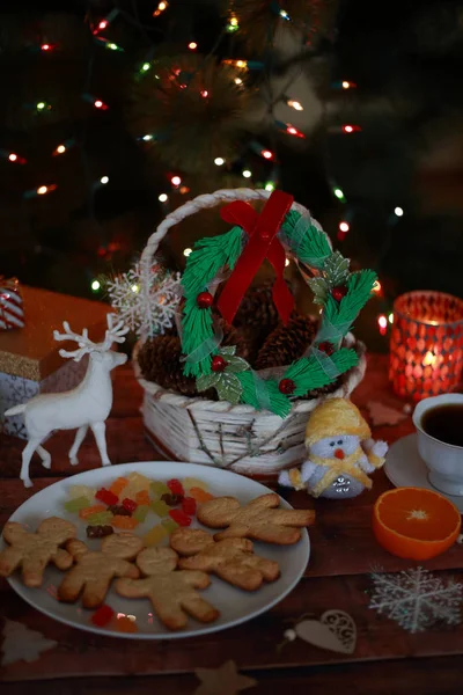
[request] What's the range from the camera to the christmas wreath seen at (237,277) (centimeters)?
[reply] About 108.6 centimeters from the camera.
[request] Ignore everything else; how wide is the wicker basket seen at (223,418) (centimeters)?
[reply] That'd be about 21.1 centimeters.
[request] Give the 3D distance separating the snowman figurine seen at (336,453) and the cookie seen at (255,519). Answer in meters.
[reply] It's about 0.098 meters.
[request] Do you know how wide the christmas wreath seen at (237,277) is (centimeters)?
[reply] Looks like 19.1 centimeters.
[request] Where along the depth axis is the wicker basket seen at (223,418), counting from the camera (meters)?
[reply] Roughly 1.121 meters.
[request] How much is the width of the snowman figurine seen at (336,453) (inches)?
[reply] Roughly 3.4 inches.
